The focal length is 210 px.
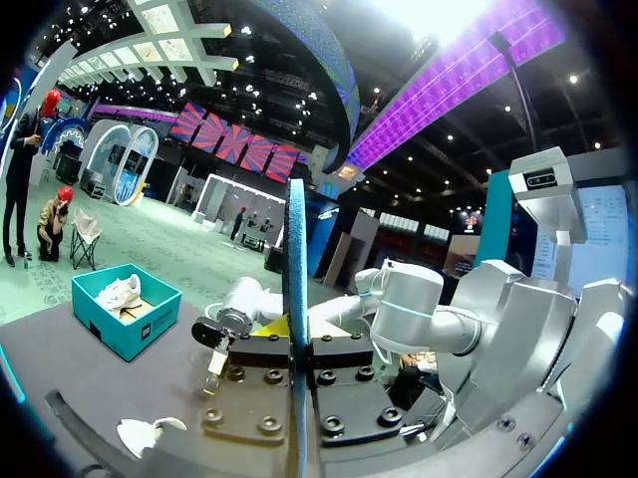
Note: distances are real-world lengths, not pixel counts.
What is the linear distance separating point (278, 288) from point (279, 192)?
378.4 centimetres

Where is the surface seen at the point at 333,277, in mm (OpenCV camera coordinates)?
(691, 1172, 6242)

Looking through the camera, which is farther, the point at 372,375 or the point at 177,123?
the point at 177,123

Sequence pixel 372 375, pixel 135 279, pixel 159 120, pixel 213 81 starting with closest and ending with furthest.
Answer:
pixel 372 375 → pixel 135 279 → pixel 213 81 → pixel 159 120

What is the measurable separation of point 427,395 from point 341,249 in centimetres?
554.5

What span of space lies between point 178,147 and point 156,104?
2703 millimetres

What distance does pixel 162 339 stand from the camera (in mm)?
559

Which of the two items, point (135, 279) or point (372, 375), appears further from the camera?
point (135, 279)

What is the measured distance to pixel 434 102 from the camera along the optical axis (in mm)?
2960

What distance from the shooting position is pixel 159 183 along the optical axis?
20.460 ft

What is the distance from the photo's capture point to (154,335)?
513 mm

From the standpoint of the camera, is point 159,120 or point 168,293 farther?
point 159,120

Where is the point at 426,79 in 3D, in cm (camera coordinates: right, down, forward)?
(210.5, -289.6, 257.1)

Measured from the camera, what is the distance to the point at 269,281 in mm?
4625

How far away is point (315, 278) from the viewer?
645.4 cm

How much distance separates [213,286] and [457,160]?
6.931m

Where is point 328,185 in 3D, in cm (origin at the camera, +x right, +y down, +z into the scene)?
(60.8, -176.9, 694.7)

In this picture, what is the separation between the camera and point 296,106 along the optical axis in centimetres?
542.8

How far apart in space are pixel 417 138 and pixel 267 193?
5.145m

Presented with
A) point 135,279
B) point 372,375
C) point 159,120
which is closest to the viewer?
point 372,375

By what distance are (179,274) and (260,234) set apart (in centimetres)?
414.1

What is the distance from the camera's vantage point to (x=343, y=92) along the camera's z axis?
143.16 inches

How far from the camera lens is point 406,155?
583.5cm
